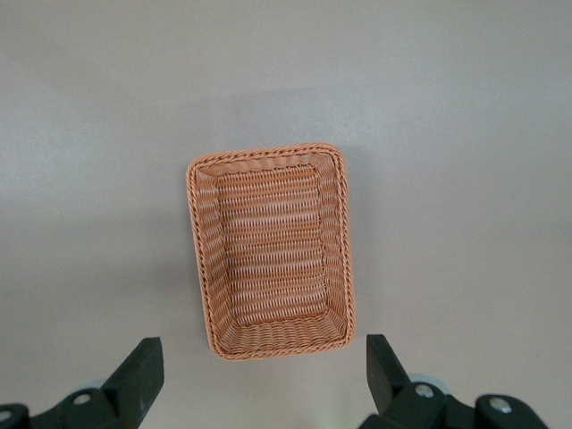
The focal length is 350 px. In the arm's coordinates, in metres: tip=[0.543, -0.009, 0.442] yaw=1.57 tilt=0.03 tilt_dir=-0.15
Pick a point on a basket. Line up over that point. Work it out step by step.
Basket: at (269, 207)
Spot straight below the gripper: (280, 213)
Gap right in the image ≈ -0.019 m
Gap up in the image ≈ 0.011 m
Image right, in the arm's axes = (cos(yaw), sin(yaw)) = (cos(1.57), sin(1.57)) = (0.001, 1.000)
Image up, in the arm's axes = (-sin(yaw), cos(yaw)) = (-1.000, 0.001)
Move = gap right · image right + gap up · image up = -0.019 · (0.001, 1.000) + 0.011 · (-1.000, 0.001) = (-0.011, -0.019) m
New position = tip + move = (0.543, -0.009) + (-0.011, -0.019) = (0.532, -0.028) m
Distance to move = √((-0.011)² + (-0.019)²) = 0.022 m
Lined up to begin with (within 0.02 m)? 0.022 ≥ 0.02, so no
